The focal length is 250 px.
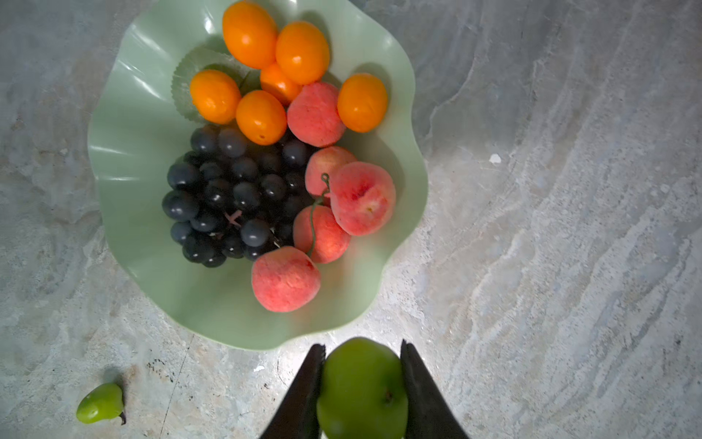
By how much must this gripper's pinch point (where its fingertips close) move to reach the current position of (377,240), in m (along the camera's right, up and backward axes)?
(0.011, 0.036, -0.058)

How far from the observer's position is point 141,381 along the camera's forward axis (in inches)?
9.85

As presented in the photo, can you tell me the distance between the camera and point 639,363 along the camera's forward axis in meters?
0.193

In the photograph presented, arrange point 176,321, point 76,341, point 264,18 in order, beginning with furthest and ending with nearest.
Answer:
point 76,341
point 176,321
point 264,18

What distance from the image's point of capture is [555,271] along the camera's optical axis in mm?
196

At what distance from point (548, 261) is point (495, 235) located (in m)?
0.045

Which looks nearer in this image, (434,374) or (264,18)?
(264,18)

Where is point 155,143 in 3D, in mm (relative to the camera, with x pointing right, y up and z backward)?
(-154, 51, -184)

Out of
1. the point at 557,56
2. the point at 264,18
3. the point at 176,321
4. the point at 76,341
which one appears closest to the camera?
the point at 264,18

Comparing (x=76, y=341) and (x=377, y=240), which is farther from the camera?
(x=76, y=341)

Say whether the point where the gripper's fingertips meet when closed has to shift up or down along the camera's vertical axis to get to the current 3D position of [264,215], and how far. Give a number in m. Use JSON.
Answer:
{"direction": "up", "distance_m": 0.051}

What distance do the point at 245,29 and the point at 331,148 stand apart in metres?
0.080

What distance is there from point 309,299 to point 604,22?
0.282 m

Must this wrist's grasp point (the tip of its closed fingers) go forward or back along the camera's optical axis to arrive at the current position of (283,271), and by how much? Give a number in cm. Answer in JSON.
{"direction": "forward", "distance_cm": 4.4}

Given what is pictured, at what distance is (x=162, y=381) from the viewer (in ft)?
0.811

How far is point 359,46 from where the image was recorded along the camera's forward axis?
0.147m

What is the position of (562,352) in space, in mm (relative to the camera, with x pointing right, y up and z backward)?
(162, -103, -199)

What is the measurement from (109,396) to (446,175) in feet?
1.223

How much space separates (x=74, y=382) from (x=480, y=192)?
44.2 centimetres

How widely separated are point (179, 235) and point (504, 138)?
0.245 metres

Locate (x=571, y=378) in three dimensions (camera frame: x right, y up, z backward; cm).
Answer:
(17.0, -12.3, -20.0)

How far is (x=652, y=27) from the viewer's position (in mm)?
179

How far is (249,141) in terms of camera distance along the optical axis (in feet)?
0.571

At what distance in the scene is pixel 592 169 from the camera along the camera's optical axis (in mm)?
189

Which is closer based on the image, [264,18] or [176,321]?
[264,18]

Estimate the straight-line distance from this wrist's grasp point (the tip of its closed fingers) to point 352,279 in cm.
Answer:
7.3

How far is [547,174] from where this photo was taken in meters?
0.193
